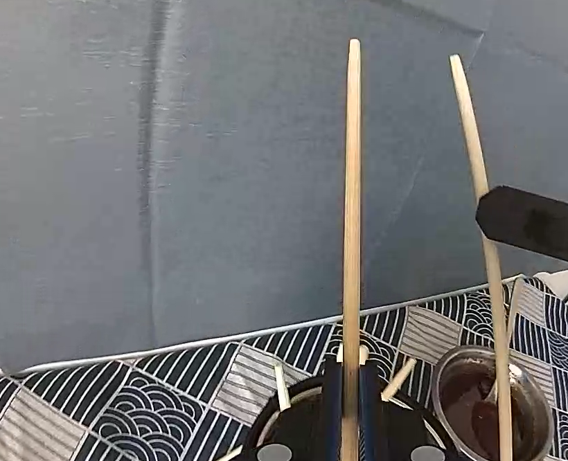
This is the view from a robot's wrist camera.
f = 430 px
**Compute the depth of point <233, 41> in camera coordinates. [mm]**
205 mm from the camera.

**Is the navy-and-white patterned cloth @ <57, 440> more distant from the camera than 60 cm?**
no

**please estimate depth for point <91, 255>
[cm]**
It's roughly 26.2 cm from the lens.

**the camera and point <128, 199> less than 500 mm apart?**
yes

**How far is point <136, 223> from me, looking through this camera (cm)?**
That's 26.0 cm.

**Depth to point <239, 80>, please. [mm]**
221 mm or so.

